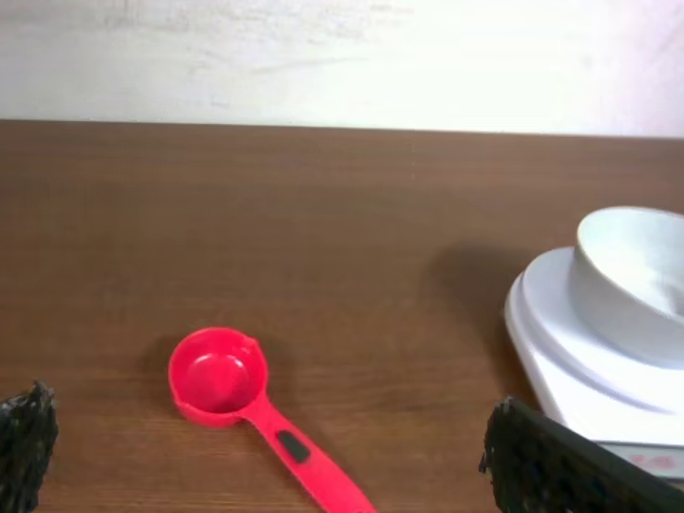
Q: Is the scale at (x=643, y=408) to be moved right or left in the image to line up with the gripper, which stays still?
A: Left
Q: Would the gripper's fingertips need to travel more than 84 centimeters in a straight line to reach the bowl at (x=653, y=258)? Reply YES or NO.
A: NO
Q: Determine whether the bowl at (x=653, y=258) is down or up from the scale at (x=643, y=408) in the image.
A: Up
